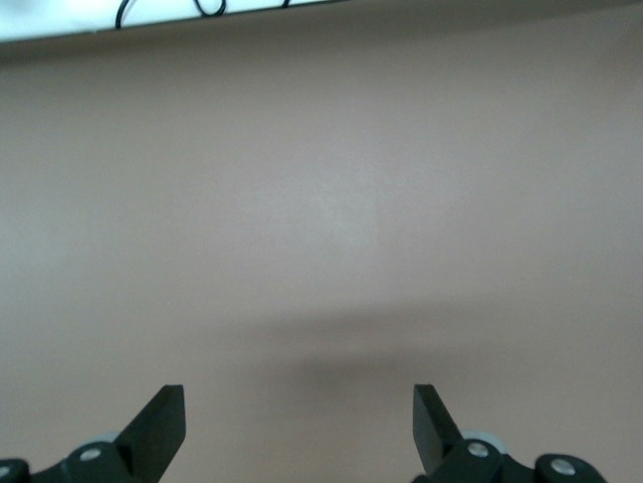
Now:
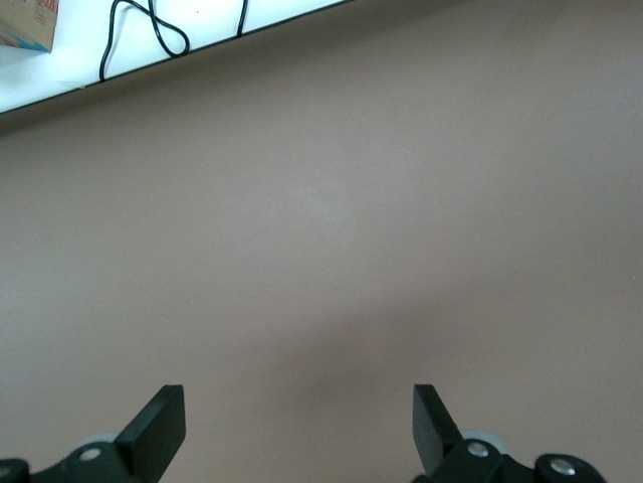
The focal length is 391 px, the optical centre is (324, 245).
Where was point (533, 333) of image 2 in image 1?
[567, 432]
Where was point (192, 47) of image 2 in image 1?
[228, 9]
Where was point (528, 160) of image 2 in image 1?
[601, 224]
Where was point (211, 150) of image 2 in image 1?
[228, 135]
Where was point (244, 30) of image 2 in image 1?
[292, 2]
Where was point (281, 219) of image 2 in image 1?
[294, 234]
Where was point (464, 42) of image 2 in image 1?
[553, 70]
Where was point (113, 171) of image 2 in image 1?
[107, 136]
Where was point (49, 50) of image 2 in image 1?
out of view
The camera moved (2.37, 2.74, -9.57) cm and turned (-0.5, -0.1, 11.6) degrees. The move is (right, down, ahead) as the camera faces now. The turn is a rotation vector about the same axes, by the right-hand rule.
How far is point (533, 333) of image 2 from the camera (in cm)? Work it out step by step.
In image 1: (567, 432)
Lens distortion: small
Without the rotation = (567, 432) rotated by (0.5, 0.1, -11.6) degrees = (599, 376)
Disparity in x = 599 - 533 = 66 px
Pixels from centre = 599 - 324 = 275 px
Depth = (focal length * move right - pixels from centre * move ahead) / disparity = (391 * 2.37 - 275 * (-9.57)) / 66 = (926.67 - (-2631.75)) / 66 = 3558.42 / 66 = 53.9 cm
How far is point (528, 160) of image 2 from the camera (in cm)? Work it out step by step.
In image 1: (601, 224)
Lens distortion: small
Without the rotation = (601, 224) rotated by (0.5, 0.1, -11.6) degrees = (592, 165)
Disparity in x = 592 - 528 = 64 px
Pixels from centre = 592 - 324 = 268 px
Depth = (focal length * move right - pixels from centre * move ahead) / disparity = (391 * 2.37 - 268 * (-9.57)) / 64 = (926.67 - (-2564.76)) / 64 = 3491.43 / 64 = 54.6 cm
